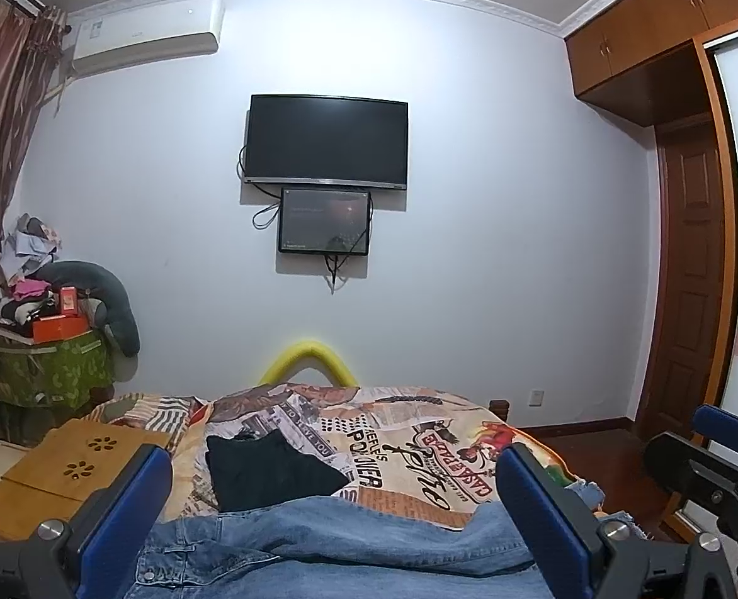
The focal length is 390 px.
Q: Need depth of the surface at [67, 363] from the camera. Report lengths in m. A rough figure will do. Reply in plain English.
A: The camera is separated from the surface at [67, 363] by 1.2 metres.
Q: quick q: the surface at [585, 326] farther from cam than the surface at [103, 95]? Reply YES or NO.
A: YES
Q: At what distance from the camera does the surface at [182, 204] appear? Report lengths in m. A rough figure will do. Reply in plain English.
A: Along the camera's viewing axis, the surface at [182, 204] is 1.7 metres out.
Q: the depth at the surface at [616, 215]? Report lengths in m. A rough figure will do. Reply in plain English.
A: The depth of the surface at [616, 215] is 2.0 metres.
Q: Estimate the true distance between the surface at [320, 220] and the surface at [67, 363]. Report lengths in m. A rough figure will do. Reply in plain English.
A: The vector from the surface at [320, 220] to the surface at [67, 363] has a length of 1.3 metres.
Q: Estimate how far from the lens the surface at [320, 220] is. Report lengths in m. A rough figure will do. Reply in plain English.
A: The surface at [320, 220] sits 1.7 metres from the camera.
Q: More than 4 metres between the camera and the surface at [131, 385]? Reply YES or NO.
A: NO
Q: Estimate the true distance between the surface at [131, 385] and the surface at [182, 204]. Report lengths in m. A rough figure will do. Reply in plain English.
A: The straight-line distance between the surface at [131, 385] and the surface at [182, 204] is 1.0 metres.
